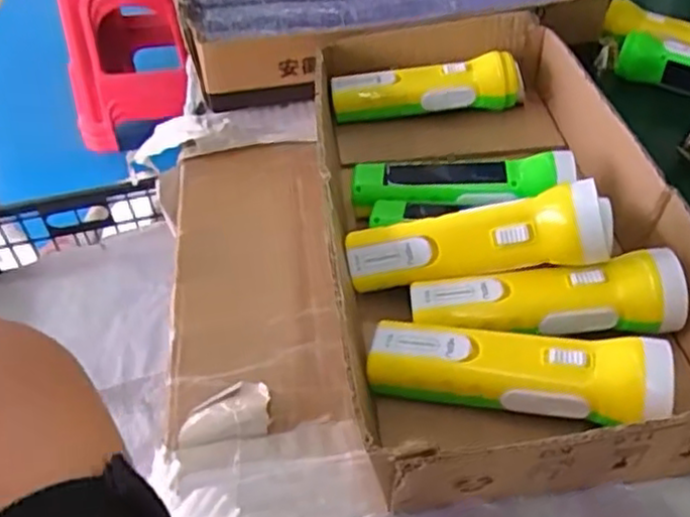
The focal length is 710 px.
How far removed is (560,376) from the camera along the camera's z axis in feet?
1.242

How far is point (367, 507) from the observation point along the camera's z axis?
37.8 centimetres

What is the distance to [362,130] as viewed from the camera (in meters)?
0.621

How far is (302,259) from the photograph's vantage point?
52.1 centimetres

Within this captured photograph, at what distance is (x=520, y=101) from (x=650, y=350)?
30.9cm

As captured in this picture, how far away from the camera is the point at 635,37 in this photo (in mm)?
653

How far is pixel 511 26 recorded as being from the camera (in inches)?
23.94

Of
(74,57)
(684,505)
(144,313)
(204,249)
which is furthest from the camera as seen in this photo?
(74,57)

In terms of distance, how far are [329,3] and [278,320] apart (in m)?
0.364

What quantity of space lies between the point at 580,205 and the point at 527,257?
0.149ft

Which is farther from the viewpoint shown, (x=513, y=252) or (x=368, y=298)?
(x=368, y=298)

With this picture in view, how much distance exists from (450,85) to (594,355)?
0.303 metres

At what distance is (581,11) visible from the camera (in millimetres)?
659

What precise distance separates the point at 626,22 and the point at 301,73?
0.350 meters

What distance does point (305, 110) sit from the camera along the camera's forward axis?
0.644 metres

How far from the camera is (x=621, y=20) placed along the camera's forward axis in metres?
0.705

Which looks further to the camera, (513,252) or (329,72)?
(329,72)

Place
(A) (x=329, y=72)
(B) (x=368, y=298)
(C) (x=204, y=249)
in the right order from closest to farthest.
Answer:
(B) (x=368, y=298) → (C) (x=204, y=249) → (A) (x=329, y=72)

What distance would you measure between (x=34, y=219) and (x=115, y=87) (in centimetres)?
71.1

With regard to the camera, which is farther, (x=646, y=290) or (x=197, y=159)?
(x=197, y=159)

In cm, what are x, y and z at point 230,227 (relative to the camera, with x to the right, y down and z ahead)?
(-9.0, -2.5, 56.8)

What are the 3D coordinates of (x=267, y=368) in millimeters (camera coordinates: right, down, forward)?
(-48, 68, 449)

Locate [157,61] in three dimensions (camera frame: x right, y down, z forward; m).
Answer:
(-0.515, -0.544, 1.978)
